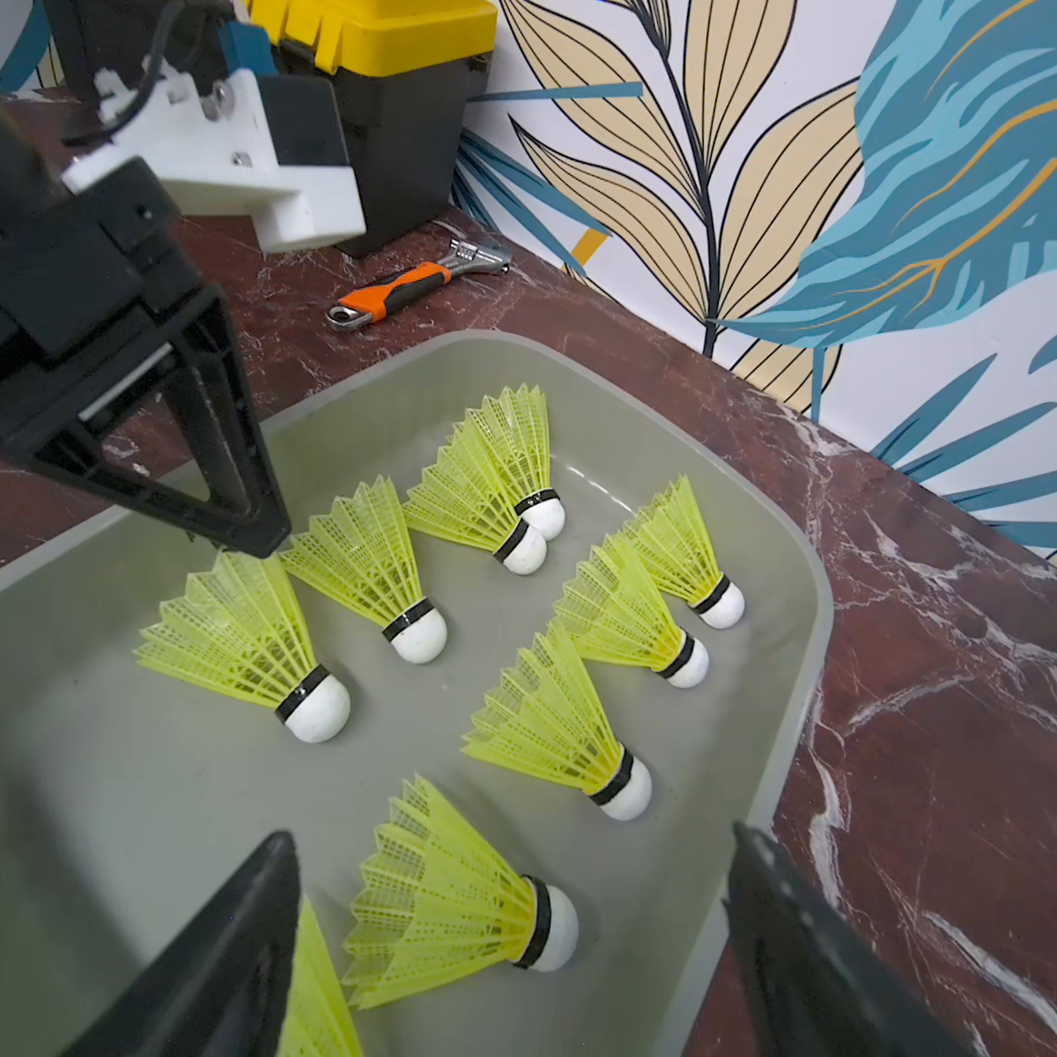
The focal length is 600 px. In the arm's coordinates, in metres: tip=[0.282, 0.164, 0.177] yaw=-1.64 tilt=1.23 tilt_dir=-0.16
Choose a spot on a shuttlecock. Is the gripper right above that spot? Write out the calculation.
Shuttlecock: at (452, 915)
Going straight down, the gripper lands at: (413, 984)
Offset right in the picture ≈ 0.009 m
Offset up in the picture ≈ 0.016 m
Picture right, in the arm's axes = (cos(yaw), sin(yaw)) = (cos(-1.64), sin(-1.64)) = (-0.069, -0.998)
Picture up, in the arm's axes = (-sin(yaw), cos(yaw)) = (0.998, -0.069)
Move = offset right × picture right + offset up × picture up = 0.009 × (-0.069, -0.998) + 0.016 × (0.998, -0.069) = (0.015, -0.010) m
Target = tip + move = (0.282, 0.164) + (0.015, -0.010) = (0.297, 0.154) m
Distance to move = √(0.015² + (-0.010)²) = 0.018 m
Lined up (within 0.02 m)? 0.018 < 0.02, so yes
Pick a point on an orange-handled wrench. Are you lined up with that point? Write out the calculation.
Orange-handled wrench: at (364, 306)
Going straight down, the gripper lands at: (413, 984)
Offset right in the picture ≈ -0.081 m
Offset up in the picture ≈ 0.377 m
Picture right, in the arm's axes = (cos(yaw), sin(yaw)) = (cos(-1.64), sin(-1.64)) = (-0.069, -0.998)
Picture up, in the arm's axes = (-sin(yaw), cos(yaw)) = (0.998, -0.069)
Move = offset right × picture right + offset up × picture up = -0.081 × (-0.069, -0.998) + 0.377 × (0.998, -0.069) = (0.382, 0.055) m
Target = tip + move = (0.282, 0.164) + (0.382, 0.055) = (0.664, 0.219) m
Distance to move = √(0.382² + 0.055²) = 0.386 m
Lined up (within 0.02 m)? 0.386 ≥ 0.02, so no
